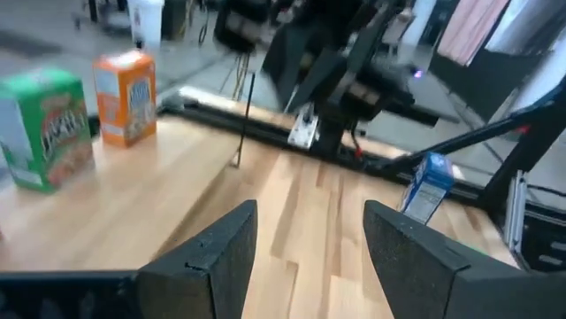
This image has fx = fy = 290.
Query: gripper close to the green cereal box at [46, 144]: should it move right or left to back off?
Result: right
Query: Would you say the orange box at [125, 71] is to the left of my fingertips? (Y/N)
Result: Y.
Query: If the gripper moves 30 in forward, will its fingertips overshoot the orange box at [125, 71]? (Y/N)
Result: Y.
